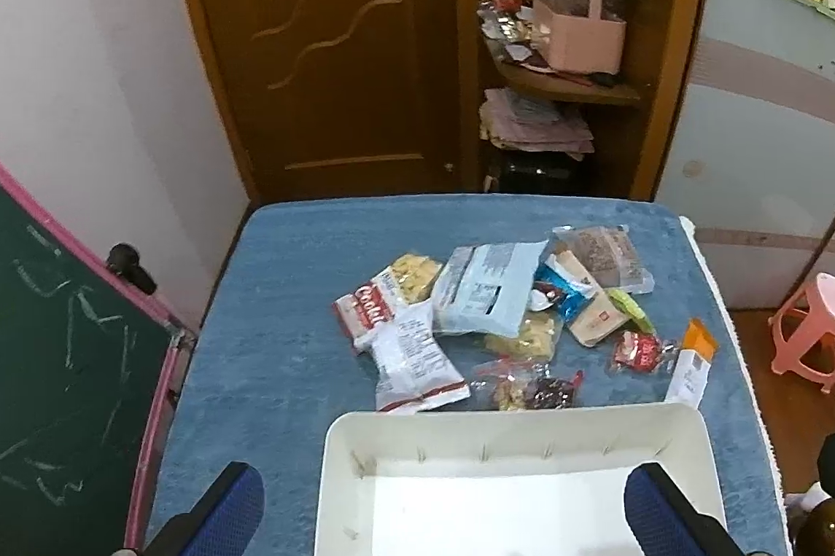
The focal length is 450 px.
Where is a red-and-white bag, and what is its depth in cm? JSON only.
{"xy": [414, 359], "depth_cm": 42.3}
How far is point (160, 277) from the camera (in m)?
1.094
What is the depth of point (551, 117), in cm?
113.6
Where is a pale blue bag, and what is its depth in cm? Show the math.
Position in the image: (487, 286)
Edges: (437, 286), (532, 288)
Apparent size = sqrt((532 - 437)**2 + (288 - 286)**2) = 95 px
Real size ~ 10.6 cm
Distance from the camera = focal length * real size / apparent size = 450 * 10.6 / 95 = 50.2 cm
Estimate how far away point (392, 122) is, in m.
1.439
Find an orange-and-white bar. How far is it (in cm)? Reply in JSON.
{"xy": [691, 363], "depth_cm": 42.6}
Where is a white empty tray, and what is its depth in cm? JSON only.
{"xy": [698, 439], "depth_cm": 32.9}
